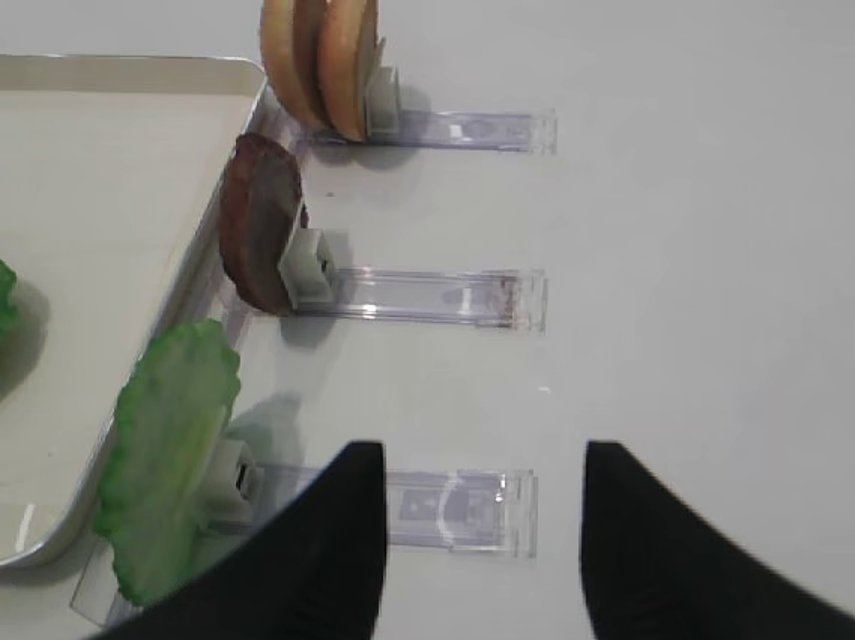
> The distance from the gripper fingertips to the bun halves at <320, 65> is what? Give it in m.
0.373
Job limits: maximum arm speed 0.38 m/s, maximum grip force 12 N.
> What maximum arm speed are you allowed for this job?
The maximum arm speed is 0.38 m/s.
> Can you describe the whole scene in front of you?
Toy-like burger parts stand upright in a row of clear plastic holders on a white surface: tan buns, a brown patty and a green lettuce leaf. A pale tray sits on the left with a bit of green at its edge. Your two dark gripper fingers reach in from the bottom.
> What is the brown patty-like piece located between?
It is between the buns and the green leafy piece standing on the clear holders.
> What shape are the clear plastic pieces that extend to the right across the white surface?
Long, narrow rectangular strips
